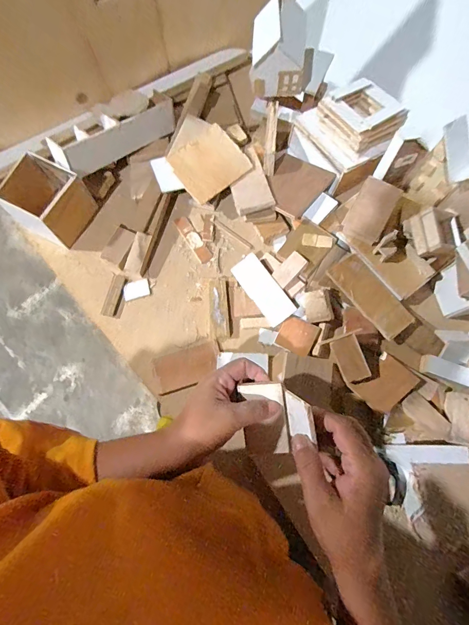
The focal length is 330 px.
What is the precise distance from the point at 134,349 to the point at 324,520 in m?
0.329

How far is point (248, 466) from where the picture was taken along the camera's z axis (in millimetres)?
410

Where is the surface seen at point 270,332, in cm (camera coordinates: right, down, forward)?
(5.4, 2.9, 48.6)

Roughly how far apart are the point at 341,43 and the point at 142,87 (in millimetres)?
619

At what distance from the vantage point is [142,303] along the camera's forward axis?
1.668ft

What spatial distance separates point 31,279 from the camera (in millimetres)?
1466

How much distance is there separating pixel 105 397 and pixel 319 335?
108.0cm

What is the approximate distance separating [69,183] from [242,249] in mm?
273

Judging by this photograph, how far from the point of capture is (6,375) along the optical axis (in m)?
1.345

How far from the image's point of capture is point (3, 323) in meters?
1.389

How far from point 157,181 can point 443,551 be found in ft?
2.075

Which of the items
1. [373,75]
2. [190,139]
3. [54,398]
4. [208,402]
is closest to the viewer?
[208,402]

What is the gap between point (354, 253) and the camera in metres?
0.504

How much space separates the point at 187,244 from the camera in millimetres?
532

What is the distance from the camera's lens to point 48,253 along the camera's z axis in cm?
53.1

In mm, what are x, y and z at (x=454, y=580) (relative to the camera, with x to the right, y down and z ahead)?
(261, 318, 390)

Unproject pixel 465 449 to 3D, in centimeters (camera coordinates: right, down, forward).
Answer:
(29.8, 17.7, 42.4)

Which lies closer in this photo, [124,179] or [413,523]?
[413,523]

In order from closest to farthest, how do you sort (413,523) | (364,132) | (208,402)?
(208,402) < (413,523) < (364,132)

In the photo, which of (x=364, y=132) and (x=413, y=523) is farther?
(x=364, y=132)

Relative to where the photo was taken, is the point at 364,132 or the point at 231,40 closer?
the point at 364,132

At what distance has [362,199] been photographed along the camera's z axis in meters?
0.495

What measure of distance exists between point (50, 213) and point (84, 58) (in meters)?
0.267
